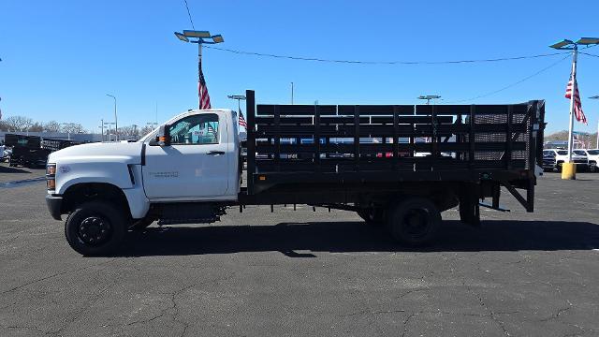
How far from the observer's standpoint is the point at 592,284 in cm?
547

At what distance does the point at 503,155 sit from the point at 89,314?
22.0ft

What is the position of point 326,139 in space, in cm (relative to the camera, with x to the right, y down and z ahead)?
(44, -47, 708)

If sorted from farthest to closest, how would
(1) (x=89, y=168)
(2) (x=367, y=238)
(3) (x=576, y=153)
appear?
(3) (x=576, y=153) > (2) (x=367, y=238) > (1) (x=89, y=168)

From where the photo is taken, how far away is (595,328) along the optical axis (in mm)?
4137

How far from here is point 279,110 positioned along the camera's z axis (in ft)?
22.7

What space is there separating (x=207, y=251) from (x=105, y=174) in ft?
6.58

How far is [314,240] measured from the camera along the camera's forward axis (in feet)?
25.8

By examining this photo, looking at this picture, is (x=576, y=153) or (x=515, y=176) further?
(x=576, y=153)

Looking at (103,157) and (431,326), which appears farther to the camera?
(103,157)

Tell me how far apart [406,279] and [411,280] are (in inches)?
2.4

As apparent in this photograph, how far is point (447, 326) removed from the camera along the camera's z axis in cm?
417

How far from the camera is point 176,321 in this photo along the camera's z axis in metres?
4.30

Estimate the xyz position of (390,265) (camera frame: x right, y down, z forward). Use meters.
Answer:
(1.34, 1.42, 6.28)

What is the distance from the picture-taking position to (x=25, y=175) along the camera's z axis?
26.6 m

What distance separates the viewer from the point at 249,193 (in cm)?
708

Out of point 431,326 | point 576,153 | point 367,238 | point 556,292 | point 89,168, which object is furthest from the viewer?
point 576,153

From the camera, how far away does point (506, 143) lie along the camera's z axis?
24.0 ft

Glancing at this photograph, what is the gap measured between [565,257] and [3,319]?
7.57 m

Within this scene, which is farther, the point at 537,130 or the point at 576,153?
the point at 576,153

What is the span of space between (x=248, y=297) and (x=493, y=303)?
276 cm

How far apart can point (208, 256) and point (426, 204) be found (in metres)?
3.74

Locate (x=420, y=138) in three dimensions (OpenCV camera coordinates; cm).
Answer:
(207, -52, 731)
